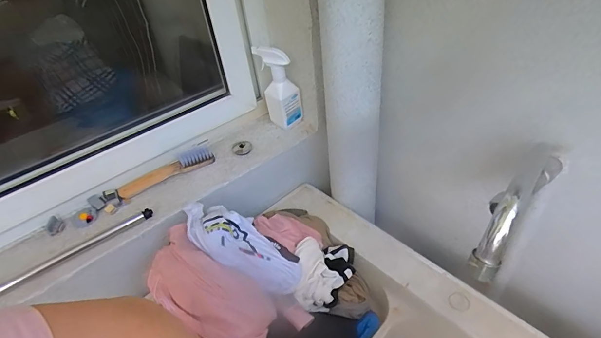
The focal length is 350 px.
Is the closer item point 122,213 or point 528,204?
point 528,204

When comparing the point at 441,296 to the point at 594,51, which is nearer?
the point at 594,51

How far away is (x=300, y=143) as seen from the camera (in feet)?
2.674

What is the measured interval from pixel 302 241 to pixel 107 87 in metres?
1.648

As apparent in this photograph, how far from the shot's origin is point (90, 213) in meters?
0.669

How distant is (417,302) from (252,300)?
1.096 ft

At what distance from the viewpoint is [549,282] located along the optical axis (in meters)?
0.626

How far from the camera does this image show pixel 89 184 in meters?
0.671

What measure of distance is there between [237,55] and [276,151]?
0.231 metres

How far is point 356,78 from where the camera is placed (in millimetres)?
605

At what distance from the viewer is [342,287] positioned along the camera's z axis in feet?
2.301

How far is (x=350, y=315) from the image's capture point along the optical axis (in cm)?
68.6

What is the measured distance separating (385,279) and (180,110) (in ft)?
1.829

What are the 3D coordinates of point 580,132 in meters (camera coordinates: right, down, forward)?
(0.395, -0.051, 0.491)

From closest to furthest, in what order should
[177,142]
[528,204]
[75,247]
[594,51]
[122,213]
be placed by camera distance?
[594,51]
[528,204]
[75,247]
[122,213]
[177,142]

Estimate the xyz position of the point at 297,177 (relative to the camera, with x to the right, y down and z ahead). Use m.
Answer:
(-0.007, 0.021, 0.867)

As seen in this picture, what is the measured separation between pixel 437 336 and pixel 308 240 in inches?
12.80

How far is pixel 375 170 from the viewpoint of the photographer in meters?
0.767

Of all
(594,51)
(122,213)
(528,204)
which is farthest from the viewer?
(122,213)

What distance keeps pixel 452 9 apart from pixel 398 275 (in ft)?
1.558

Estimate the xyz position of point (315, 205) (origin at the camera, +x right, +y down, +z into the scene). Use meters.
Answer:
(0.037, 0.088, 0.839)

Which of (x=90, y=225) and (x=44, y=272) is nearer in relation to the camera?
(x=44, y=272)

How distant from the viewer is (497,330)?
59.6cm
